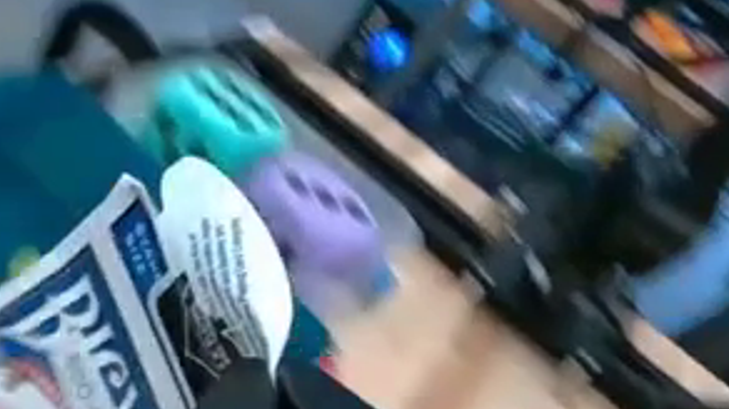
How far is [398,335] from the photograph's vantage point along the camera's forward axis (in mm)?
609

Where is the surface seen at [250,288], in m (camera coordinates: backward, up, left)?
(-0.119, -0.012, 0.017)

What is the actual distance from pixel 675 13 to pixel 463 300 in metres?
1.607

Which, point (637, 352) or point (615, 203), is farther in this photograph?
point (637, 352)

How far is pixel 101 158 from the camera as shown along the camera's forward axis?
1.599 feet

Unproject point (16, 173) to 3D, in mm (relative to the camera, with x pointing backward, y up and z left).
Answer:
(-493, 21, 224)

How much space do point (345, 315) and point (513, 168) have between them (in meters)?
2.328

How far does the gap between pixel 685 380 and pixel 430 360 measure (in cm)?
31.8

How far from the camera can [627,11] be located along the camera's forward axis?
196.9 centimetres

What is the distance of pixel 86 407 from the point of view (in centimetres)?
12.8

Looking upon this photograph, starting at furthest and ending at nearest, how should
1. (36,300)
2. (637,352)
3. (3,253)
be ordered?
(637,352) → (3,253) → (36,300)

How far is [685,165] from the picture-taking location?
64.3 cm

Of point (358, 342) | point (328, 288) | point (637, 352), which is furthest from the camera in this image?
point (637, 352)

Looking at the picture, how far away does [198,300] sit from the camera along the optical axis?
124 millimetres

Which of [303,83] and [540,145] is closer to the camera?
[303,83]

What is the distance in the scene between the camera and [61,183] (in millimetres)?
501

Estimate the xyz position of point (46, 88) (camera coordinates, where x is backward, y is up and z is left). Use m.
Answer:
(-0.485, 0.074, 0.199)

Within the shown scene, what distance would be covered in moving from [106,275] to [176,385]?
22 millimetres

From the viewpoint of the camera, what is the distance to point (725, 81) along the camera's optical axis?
6.600 feet

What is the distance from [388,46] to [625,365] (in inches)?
76.94

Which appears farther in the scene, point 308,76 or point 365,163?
point 308,76

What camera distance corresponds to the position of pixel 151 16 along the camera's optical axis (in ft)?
9.158

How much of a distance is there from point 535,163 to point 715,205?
93.77 inches
